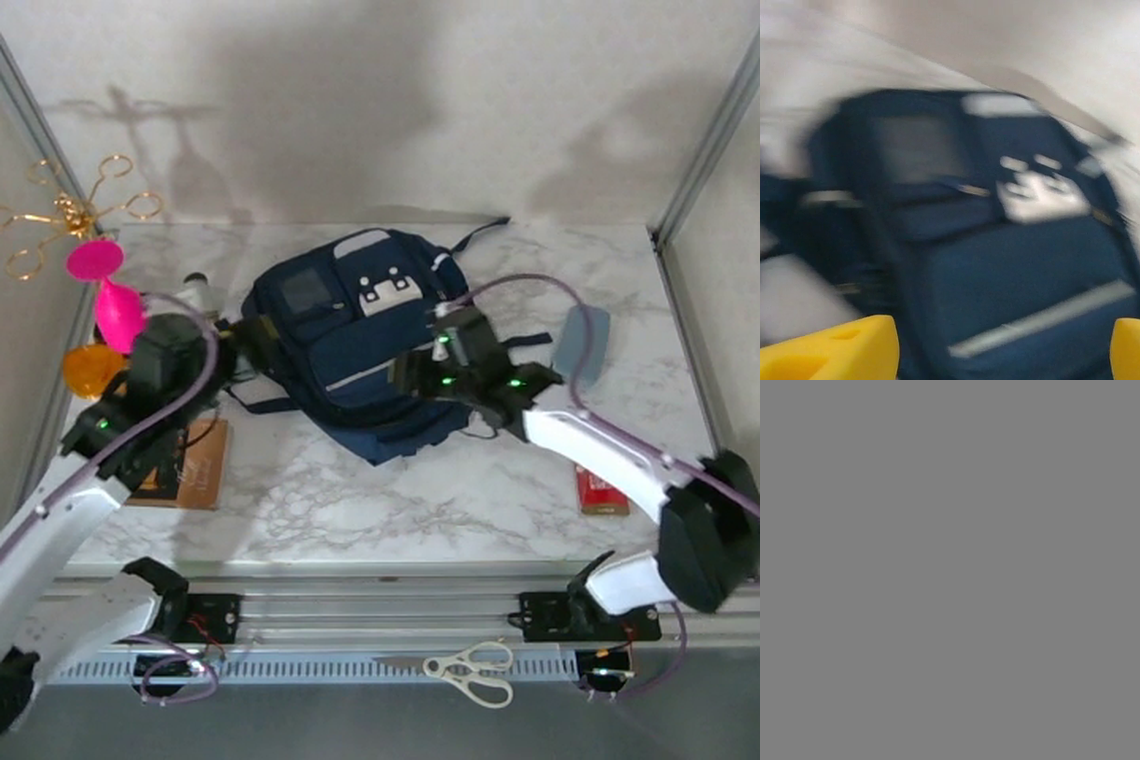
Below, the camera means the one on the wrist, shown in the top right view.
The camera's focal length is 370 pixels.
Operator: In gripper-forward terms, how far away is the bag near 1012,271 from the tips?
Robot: 238 millimeters.
